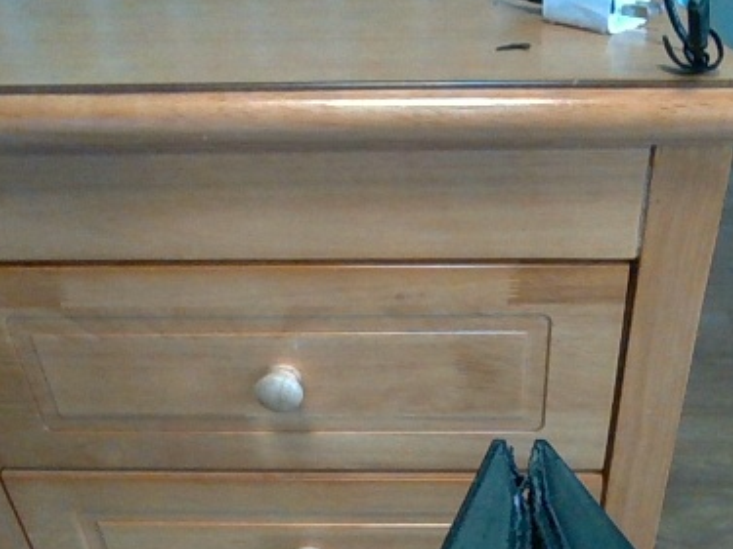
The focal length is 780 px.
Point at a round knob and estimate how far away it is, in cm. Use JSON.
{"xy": [282, 391], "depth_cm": 41.7}
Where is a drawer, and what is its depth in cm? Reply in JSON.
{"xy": [90, 364], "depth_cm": 43.2}
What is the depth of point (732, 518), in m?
0.757
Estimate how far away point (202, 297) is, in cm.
40.6
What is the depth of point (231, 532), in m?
0.504
